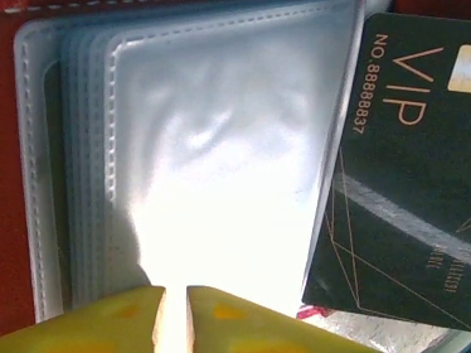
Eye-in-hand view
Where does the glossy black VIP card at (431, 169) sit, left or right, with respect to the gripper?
Hmm, right.
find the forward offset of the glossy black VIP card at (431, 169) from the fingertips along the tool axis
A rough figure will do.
3 cm from the fingertips.
